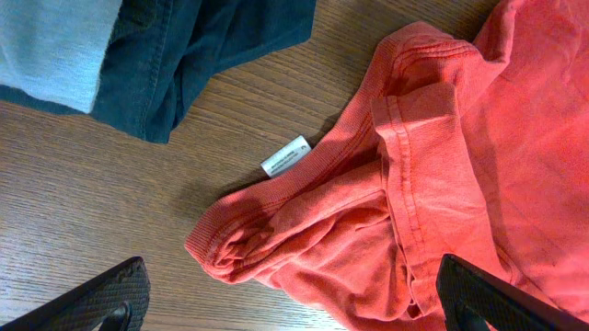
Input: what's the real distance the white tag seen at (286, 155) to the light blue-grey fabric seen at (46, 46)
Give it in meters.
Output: 0.129 meters
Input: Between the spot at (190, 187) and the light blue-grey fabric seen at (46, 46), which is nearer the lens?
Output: the light blue-grey fabric seen at (46, 46)
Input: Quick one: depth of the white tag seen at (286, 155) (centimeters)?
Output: 19.7 centimeters
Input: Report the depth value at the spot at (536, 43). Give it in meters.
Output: 0.205 meters
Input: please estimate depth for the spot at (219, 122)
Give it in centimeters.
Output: 18.3 centimeters
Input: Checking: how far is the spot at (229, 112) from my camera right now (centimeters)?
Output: 18.3 centimeters
